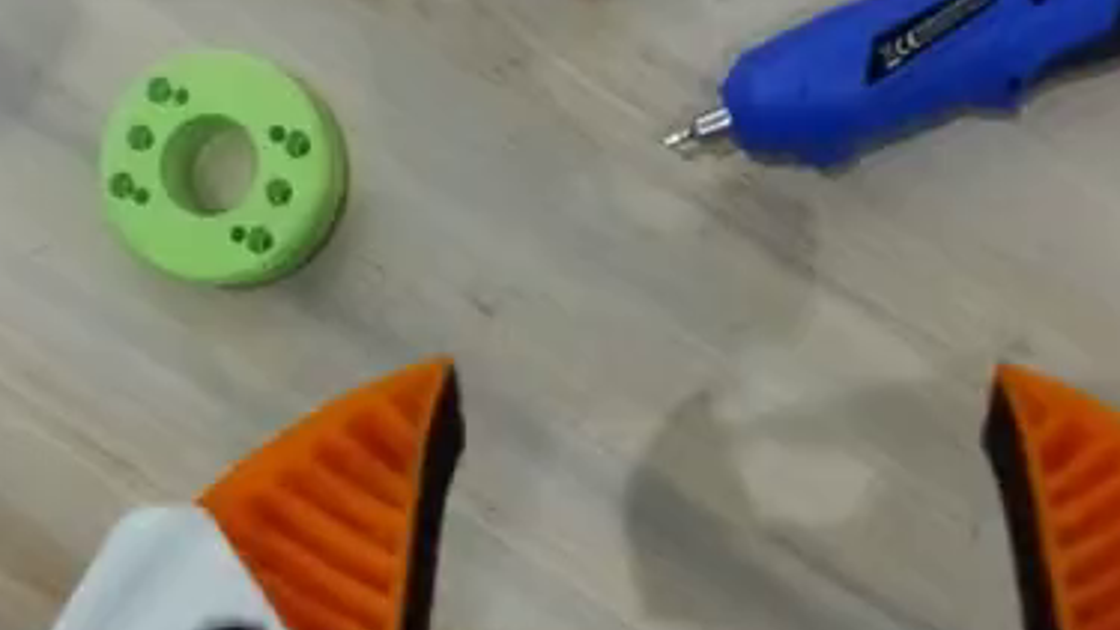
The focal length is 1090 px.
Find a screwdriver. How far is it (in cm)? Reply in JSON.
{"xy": [1046, 1], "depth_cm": 36.8}
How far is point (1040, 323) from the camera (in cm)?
40.7
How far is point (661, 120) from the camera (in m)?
0.418
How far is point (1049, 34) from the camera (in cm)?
37.2
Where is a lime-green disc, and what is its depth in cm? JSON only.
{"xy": [210, 91], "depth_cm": 41.1}
